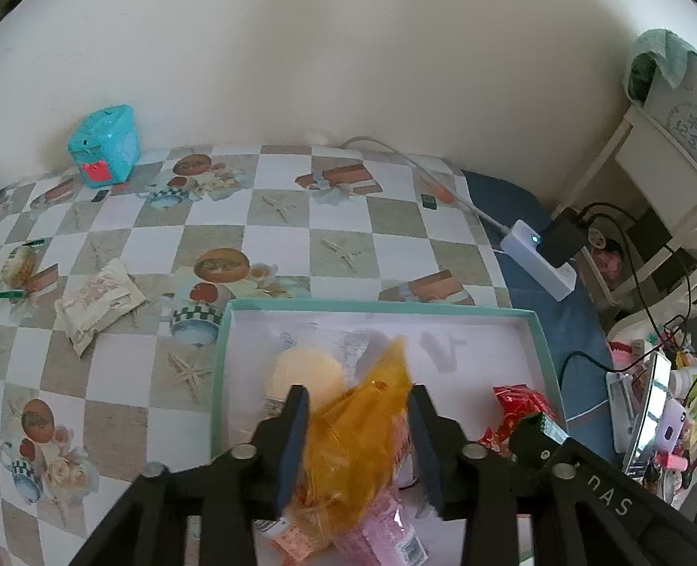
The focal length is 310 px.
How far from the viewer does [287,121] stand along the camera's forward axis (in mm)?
365

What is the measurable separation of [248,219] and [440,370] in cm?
23.7

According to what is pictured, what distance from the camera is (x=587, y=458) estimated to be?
0.072 m

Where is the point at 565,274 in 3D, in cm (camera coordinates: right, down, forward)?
(28.0, -1.8, 32.9)

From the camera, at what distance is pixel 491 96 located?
0.346 meters

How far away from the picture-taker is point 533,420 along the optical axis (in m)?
0.138

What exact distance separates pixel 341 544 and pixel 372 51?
0.461 meters

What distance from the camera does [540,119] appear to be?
0.368 meters

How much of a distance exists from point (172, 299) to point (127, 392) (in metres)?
0.090

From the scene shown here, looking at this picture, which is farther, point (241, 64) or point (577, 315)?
point (577, 315)

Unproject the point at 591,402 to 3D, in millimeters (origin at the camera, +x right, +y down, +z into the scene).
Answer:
(290, 133, 262)

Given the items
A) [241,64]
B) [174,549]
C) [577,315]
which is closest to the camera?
[174,549]

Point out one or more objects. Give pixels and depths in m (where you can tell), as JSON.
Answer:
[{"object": "pale round cake", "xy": [306, 371], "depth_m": 0.187}, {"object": "pink pack", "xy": [382, 547], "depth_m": 0.126}, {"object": "orange packet", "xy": [357, 452], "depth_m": 0.119}, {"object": "beige snack pack", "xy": [98, 300], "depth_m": 0.204}, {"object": "shallow teal-rimmed box", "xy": [377, 304], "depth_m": 0.247}, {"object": "turquoise cube", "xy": [103, 145]}]

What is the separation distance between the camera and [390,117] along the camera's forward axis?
0.378m

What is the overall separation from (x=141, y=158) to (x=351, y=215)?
311mm

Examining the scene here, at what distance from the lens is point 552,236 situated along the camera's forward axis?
0.308m

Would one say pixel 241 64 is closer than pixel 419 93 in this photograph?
Yes

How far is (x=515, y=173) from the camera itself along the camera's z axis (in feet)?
1.504
